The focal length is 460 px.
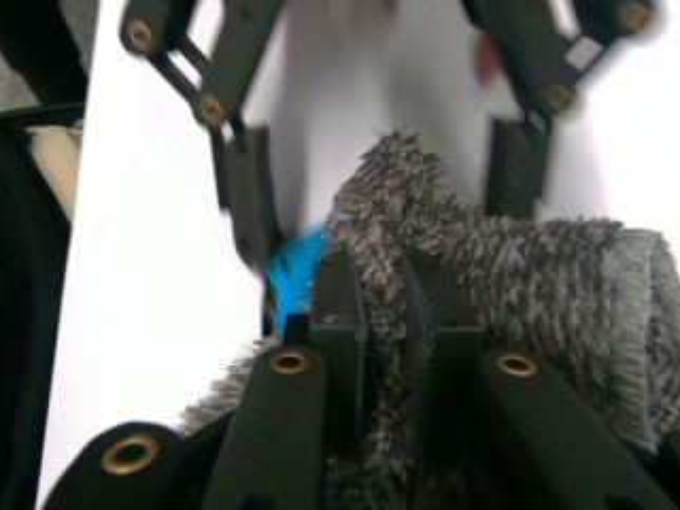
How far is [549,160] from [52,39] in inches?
16.88

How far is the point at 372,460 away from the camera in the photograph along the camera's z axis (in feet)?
0.251

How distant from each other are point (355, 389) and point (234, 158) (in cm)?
7.1

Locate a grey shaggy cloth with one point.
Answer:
(559, 296)

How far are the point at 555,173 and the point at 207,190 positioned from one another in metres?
0.117

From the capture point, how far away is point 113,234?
0.498 feet

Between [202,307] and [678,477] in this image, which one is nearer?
[678,477]

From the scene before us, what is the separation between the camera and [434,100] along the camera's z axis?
165 mm

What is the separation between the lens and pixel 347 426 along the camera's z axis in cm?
7.4

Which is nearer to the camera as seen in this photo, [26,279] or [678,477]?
[678,477]

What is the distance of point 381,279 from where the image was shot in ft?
0.289

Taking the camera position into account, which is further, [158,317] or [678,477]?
[158,317]

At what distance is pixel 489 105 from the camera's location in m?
0.164

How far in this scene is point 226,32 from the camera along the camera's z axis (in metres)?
0.105

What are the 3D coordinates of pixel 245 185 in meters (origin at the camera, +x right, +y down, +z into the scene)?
(-0.025, -0.018, 0.120)

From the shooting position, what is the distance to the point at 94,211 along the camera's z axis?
0.506ft

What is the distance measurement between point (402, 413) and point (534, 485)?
1.26 inches

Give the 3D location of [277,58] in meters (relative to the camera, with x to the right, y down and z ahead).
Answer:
(-0.023, -0.073, 0.171)
